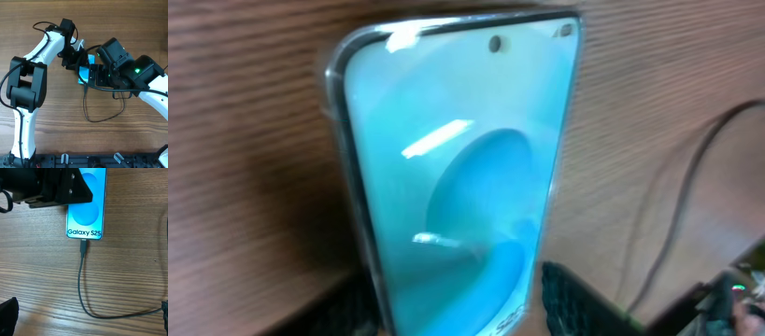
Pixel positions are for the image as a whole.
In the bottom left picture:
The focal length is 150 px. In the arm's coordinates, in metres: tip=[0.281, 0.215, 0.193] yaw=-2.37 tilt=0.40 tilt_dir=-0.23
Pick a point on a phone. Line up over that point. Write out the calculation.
Phone: pixel (85, 214)
Spot straight below the gripper: (115, 260)
Gap right in the image ≈ -0.058 m
Gap up in the image ≈ 0.085 m
Image right, in the arm's axes = (cos(yaw), sin(yaw)) = (cos(-2.37), sin(-2.37)) = (-0.717, -0.697)
Image up, in the arm's axes = (-sin(yaw), cos(yaw)) = (0.697, -0.717)
Move = gap right × image right + gap up × image up = -0.058 × (-0.717, -0.697) + 0.085 × (0.697, -0.717) = (0.101, -0.021) m
Goal = tip + move = (0.281, 0.215) + (0.101, -0.021) = (0.382, 0.194) m
Distance to move = √(0.101² + (-0.021)²) = 0.103 m
Lined up before the move (within 0.02 m)? 0.103 ≥ 0.02, so no
